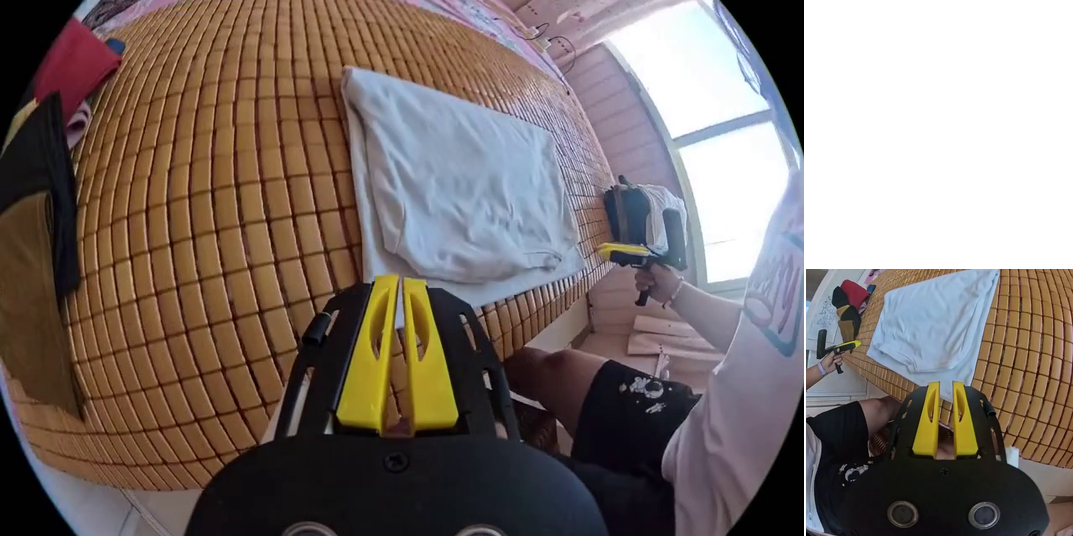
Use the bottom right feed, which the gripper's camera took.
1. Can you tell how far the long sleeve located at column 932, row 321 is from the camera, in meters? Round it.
Around 0.23 m.
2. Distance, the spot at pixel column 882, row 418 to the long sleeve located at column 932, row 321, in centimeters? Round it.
~39 cm
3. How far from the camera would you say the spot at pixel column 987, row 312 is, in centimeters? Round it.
Depth: 16 cm.
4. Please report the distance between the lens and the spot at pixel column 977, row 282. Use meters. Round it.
About 0.15 m.
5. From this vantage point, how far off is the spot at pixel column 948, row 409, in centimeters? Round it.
23 cm.
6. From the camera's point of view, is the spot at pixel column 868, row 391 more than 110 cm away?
Yep.
